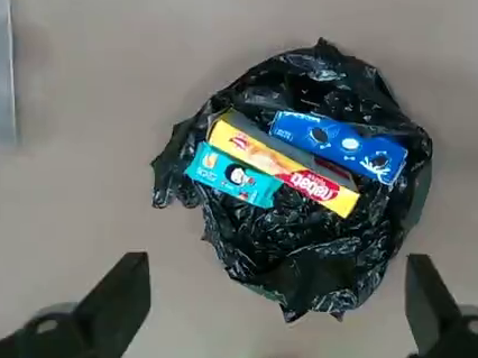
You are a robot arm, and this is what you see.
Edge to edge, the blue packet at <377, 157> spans 53mm.
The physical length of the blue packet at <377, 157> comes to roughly 177mm.
